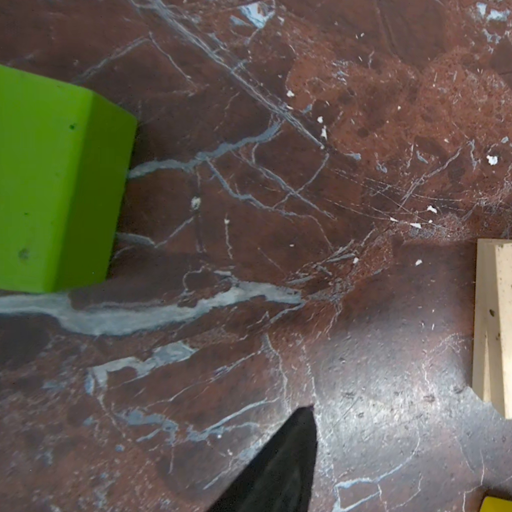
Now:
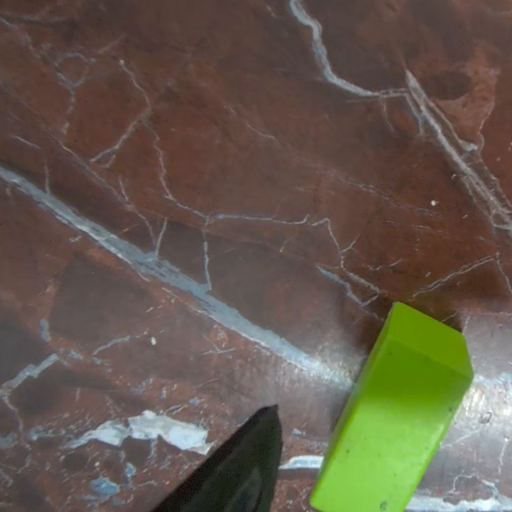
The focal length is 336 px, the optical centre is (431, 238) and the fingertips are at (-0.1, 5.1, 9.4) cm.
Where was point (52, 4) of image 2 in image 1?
out of view
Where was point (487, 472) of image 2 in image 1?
[217, 261]
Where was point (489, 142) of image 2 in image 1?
out of view
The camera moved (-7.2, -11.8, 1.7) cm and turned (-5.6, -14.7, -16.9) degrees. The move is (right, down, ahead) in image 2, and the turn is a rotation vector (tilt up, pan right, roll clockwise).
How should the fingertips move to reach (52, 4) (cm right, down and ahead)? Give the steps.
Same point in image 1: out of view, so can't triangulate
Depth ≈ 11.0 cm
Right of the camera ≈ -12.5 cm
Down from the camera ≈ -7.2 cm
From the fingertips = (right, down, depth) - fingertips = (-12.5, -7.2, 11.0) - (-0.1, 5.1, 9.4) = (-12.4, -12.3, 1.6) cm
Would the fingertips close on that exact spot? no
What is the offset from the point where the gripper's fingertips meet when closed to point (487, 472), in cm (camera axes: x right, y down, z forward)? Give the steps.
Same point in image 1: (217, 261)
Lens distortion: small
With the camera's turn undone = (217, 261) rotated by (5.6, 14.7, 16.9) degrees = (328, 183)
Parallax in y = 183 - 472 = -289 px
Pixels from centre = 183 - 238 = -55 px
Depth = (focal length * move down - pixels from centre * move ahead) / parallax = (336 * (-11.8) - (-55) * 1.7) / (-289) = (-3964.8 - (-93.5)) / (-289) = -3871.3 / (-289) = 13.4 cm
Right of the camera ≈ 2.2 cm
Down from the camera ≈ 8.8 cm
From the fingertips = (right, down, depth) - fingertips = (2.2, 8.8, 13.4) - (-0.1, 5.1, 9.4) = (2.3, 3.7, 4.0) cm
Would the fingertips close on that exact spot? no
